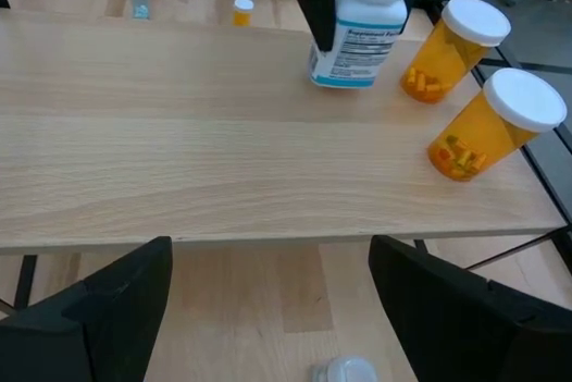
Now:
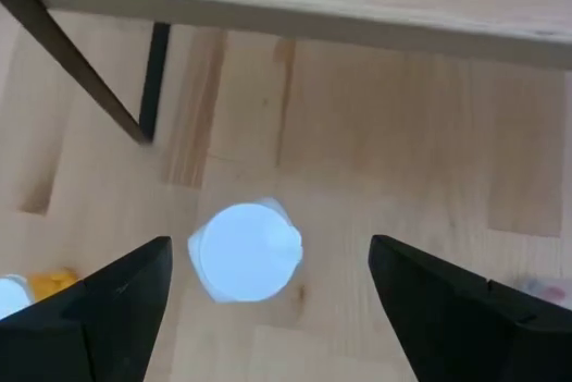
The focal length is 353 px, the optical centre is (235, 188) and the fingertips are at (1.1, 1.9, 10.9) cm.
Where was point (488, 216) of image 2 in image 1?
[284, 323]
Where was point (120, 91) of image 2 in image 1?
out of view
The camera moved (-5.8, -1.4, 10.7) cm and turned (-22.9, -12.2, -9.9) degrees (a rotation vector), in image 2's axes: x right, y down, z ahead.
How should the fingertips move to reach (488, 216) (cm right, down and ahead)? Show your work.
Match in image 1: (284, 323)
Lens distortion: small
With the camera's turn undone = (284, 323) rotated by (22.9, 12.2, 9.9) degrees = (346, 191)
Shift in x = 346 - 488 = -142 px
Pixels from centre = 346 - 235 = 111 px
Depth = (focal length * move right - pixels from centre * move ahead) / shift = (353 * (-5.8) - 111 * 10.7) / (-142) = (-2047.4 - 1187.7) / (-142) = -3235.1 / (-142) = 22.8 cm
Right of the camera ≈ 16.6 cm
Down from the camera ≈ 1.8 cm
From the fingertips = (right, down, depth) - fingertips = (16.6, 1.8, 22.8) - (1.1, 1.9, 10.9) = (15.5, -0.1, 11.9) cm
Would the fingertips close on that exact spot? no
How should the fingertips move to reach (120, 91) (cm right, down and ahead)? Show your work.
Match in image 1: out of view, so can't triangulate
Estimated depth ≈ 22.9 cm
Right of the camera = (x - centre x) * depth / focal length = (120 - 235) * 22.9 / 353 = -7.5 cm
Down from the camera = (y - centre y) * depth / focal length = (91 - 188) * 22.9 / 353 = -6.3 cm
From the fingertips = (right, down, depth) - fingertips = (-7.5, -6.3, 22.9) - (1.1, 1.9, 10.9) = (-8.6, -8.2, 12.0) cm
Would the fingertips close on that exact spot? no
